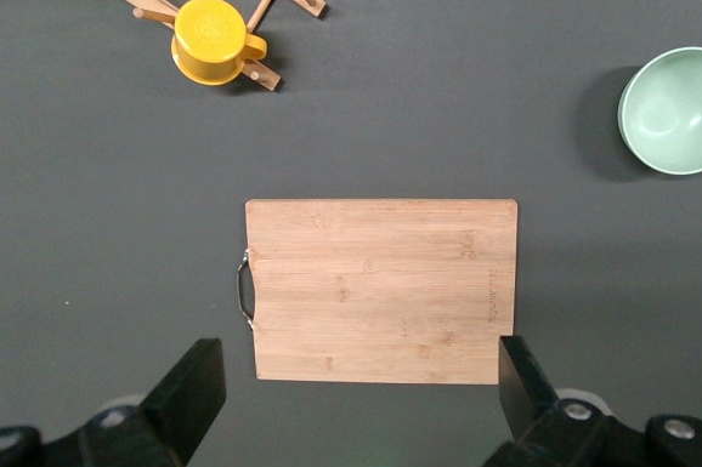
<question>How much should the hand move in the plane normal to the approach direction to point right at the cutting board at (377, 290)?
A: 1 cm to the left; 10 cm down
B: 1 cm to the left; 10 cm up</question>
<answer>A</answer>
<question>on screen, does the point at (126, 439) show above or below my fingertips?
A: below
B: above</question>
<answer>A</answer>
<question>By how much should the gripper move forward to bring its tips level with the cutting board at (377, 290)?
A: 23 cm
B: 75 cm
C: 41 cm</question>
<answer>C</answer>
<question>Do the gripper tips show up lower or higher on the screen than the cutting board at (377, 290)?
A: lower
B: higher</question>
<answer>A</answer>
